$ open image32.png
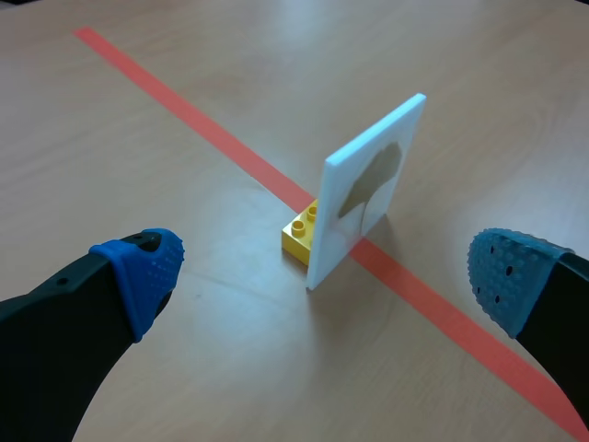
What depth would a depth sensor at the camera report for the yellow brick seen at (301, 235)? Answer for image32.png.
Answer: About 23.1 cm.
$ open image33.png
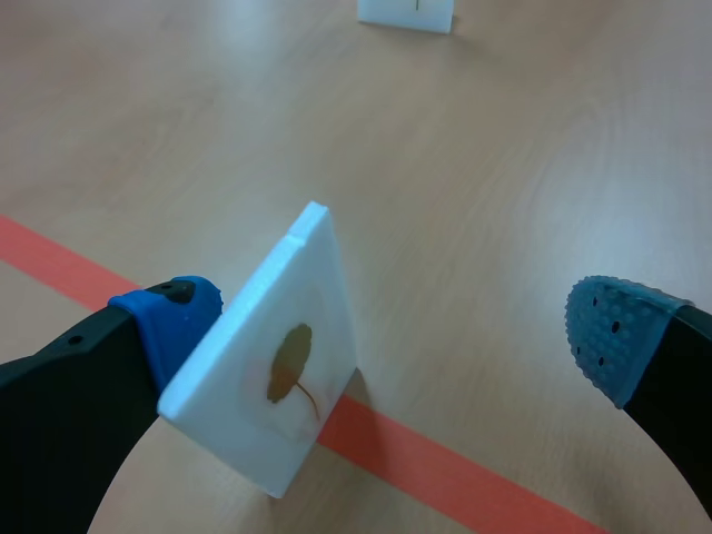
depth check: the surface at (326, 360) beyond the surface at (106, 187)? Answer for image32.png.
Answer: No
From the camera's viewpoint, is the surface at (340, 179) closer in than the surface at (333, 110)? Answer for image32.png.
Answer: Yes
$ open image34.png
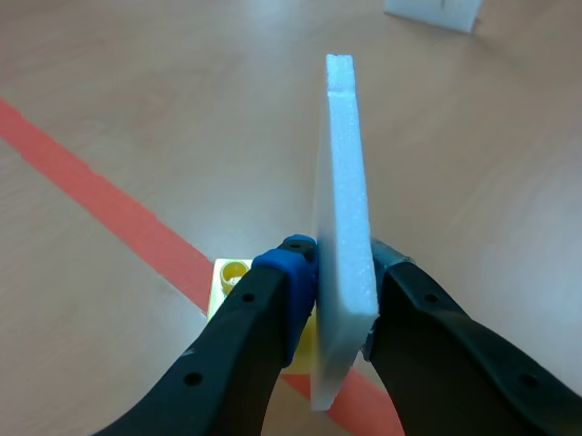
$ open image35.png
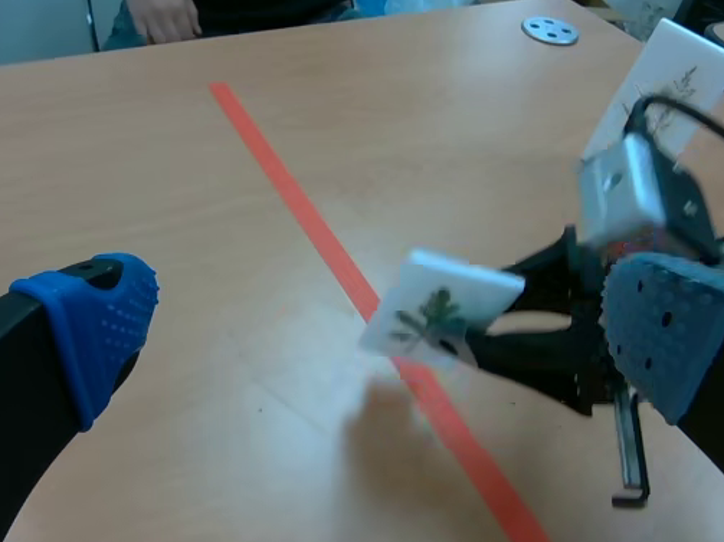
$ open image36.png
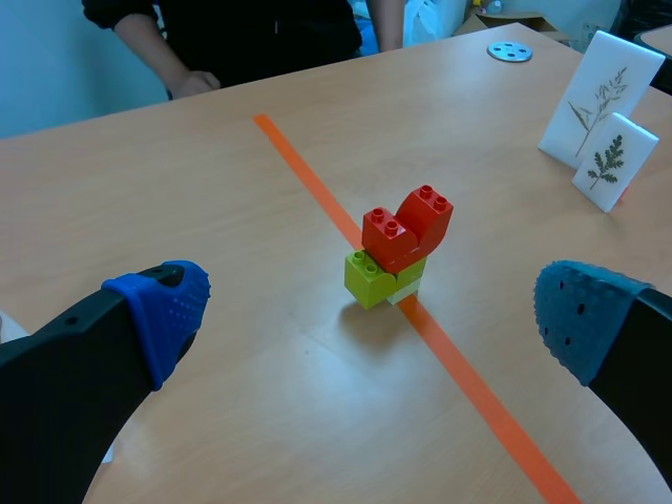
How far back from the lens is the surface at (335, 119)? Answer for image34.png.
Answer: It's roughly 9.7 cm from the lens.
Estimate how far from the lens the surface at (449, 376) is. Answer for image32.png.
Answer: That's 20.3 cm.
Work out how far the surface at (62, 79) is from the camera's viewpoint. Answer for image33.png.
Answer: The camera is 30.4 cm from the surface at (62, 79).
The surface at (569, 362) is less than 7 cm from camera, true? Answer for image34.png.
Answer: No
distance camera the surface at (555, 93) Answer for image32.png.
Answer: That's 38.2 cm.
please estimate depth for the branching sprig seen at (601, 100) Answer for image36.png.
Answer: 45.3 cm.
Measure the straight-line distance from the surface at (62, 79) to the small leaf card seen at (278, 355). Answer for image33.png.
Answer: Approximately 31.7 cm.
